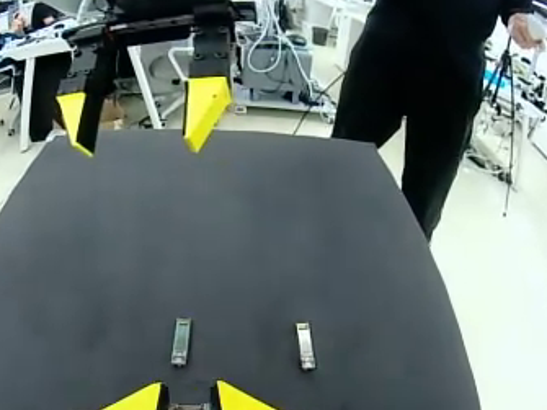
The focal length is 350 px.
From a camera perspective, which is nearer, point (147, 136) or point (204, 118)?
point (204, 118)

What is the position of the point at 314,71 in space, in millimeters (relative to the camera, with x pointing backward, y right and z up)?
(-3541, 487, 1449)

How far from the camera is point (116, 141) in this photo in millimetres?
605

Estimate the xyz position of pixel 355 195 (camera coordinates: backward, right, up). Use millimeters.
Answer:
(-553, 133, 19)

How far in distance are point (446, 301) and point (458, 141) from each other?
0.762 meters

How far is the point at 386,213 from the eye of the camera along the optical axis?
1.731 ft

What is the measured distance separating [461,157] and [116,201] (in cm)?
106.1

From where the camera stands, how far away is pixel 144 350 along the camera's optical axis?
1.014 feet

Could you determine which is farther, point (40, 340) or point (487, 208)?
point (487, 208)

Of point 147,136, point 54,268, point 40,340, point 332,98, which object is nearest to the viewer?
point 40,340

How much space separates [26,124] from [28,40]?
61.6 cm

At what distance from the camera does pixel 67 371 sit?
272 millimetres

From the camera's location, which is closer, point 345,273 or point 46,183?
point 345,273

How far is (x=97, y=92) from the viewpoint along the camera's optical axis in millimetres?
192

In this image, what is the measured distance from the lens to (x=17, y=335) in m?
0.287

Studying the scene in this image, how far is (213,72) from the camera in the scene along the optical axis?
0.177 m

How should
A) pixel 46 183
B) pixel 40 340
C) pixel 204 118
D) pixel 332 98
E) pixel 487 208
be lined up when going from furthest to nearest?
pixel 332 98 > pixel 487 208 > pixel 46 183 > pixel 40 340 > pixel 204 118

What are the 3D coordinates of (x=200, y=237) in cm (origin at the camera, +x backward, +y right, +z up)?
(-44.0, -9.5, -4.2)

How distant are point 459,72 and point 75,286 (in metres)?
1.040

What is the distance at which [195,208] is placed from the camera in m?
0.482

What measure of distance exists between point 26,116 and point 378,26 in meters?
2.174

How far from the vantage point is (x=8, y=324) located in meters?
0.295

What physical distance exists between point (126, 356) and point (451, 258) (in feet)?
5.689
